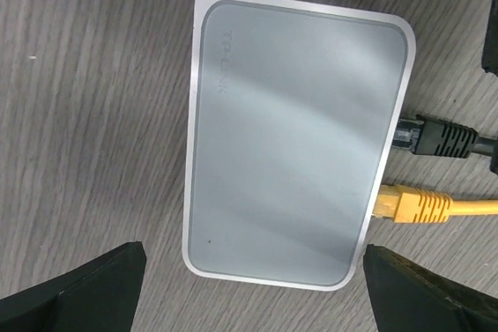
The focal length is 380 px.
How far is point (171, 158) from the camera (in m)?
0.156
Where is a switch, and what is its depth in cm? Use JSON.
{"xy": [296, 141], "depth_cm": 12.8}
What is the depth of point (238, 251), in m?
0.148
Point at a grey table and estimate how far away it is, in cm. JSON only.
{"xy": [18, 123], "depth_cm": 15.1}
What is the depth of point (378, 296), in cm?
13.1
